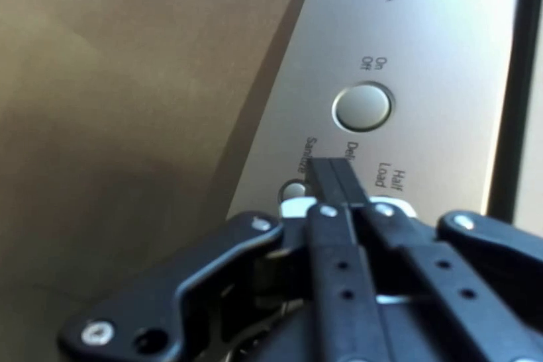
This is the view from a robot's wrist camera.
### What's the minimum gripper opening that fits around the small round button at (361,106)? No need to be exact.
1in

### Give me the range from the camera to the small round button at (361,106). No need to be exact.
8in

